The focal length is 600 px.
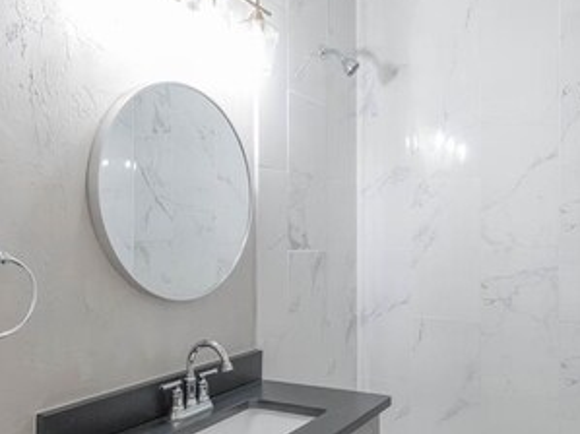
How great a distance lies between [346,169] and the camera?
8.71 feet

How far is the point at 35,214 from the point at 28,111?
225 millimetres

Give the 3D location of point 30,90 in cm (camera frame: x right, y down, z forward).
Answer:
(-57, -28, 136)

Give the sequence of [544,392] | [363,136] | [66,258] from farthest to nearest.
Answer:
[363,136] > [544,392] > [66,258]

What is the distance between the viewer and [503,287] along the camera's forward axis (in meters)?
2.40

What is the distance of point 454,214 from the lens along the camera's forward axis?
2513 millimetres

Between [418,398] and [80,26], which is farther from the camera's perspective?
[418,398]

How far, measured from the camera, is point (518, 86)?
2.39 m

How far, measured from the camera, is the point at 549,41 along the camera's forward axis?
7.65 ft

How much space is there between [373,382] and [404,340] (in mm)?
251

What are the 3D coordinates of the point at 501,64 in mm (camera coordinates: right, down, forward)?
(872, -625, 2432)

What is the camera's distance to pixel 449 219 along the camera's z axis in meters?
2.53

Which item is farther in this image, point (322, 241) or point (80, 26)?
point (322, 241)

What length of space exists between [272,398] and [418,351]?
0.98 metres

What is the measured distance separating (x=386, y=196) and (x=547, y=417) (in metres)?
1.13

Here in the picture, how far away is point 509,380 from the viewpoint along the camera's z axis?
2373 mm

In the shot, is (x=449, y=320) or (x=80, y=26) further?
(x=449, y=320)

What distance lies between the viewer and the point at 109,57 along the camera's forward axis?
1.55 metres

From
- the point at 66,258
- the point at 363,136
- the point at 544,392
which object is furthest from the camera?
the point at 363,136

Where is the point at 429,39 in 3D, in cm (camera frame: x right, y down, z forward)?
(61, -77, 260)

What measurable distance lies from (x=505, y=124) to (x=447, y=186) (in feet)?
1.14

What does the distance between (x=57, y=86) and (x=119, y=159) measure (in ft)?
0.75

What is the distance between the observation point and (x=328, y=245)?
2.50 metres
